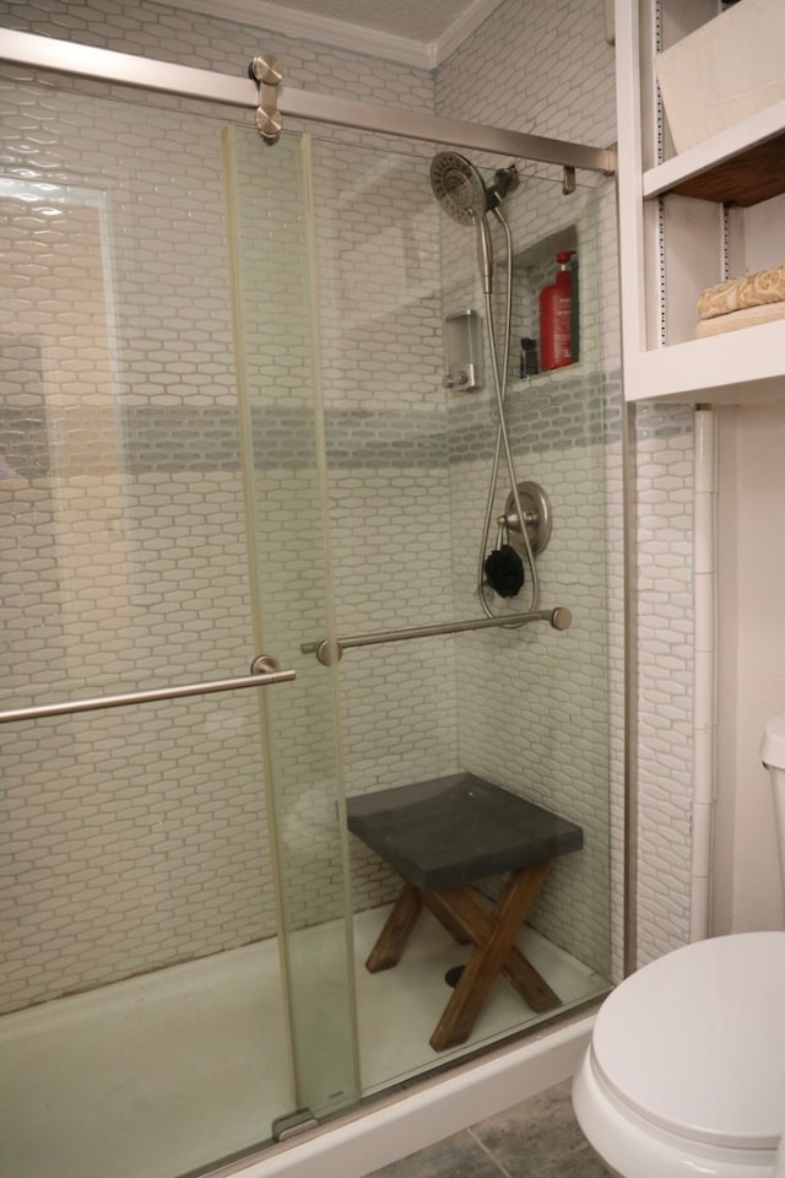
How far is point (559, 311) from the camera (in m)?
1.664
